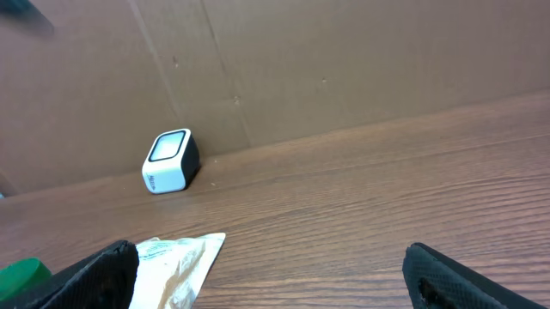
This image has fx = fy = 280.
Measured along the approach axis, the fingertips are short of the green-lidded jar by 0.139 meters.
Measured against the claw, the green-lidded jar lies left.
